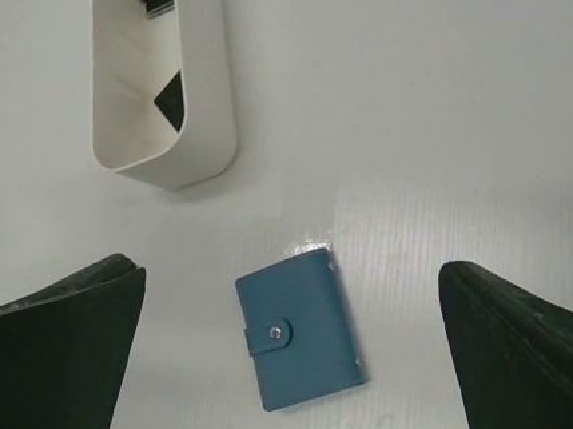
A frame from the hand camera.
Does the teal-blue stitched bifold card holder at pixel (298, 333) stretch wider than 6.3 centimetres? yes
